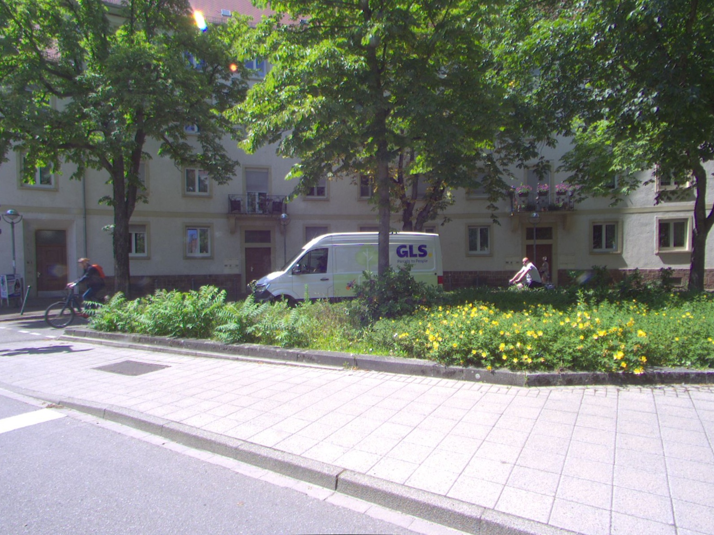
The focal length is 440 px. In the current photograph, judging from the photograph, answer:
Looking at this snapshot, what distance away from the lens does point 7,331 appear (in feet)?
36.3

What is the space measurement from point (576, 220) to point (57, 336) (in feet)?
76.8

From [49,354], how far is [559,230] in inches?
911

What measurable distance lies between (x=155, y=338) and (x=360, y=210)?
55.9ft

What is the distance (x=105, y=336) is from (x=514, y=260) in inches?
810

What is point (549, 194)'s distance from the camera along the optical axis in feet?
78.9

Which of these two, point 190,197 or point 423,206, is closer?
point 190,197

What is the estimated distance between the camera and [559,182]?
23.7 m

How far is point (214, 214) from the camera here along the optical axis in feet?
74.0

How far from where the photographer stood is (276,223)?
23.5m

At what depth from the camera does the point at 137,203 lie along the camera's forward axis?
21.1 meters

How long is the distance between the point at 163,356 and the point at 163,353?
400 millimetres

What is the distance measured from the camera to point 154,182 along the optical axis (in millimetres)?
21492

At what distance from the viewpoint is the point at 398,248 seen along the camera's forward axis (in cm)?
1328

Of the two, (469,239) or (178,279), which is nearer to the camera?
(178,279)

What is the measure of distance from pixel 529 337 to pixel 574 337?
0.48 metres

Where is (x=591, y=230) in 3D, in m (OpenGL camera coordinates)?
(12.27, 1.84, -23.43)

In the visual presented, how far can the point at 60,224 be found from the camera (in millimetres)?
20003

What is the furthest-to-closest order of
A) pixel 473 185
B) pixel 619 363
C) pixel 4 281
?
1. pixel 4 281
2. pixel 473 185
3. pixel 619 363

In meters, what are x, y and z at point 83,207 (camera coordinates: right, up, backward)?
(-12.81, 2.68, -20.16)

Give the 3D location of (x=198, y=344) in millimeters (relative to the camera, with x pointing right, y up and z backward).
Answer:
(-2806, -1318, -7637)

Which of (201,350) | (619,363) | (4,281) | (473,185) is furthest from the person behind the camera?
(4,281)
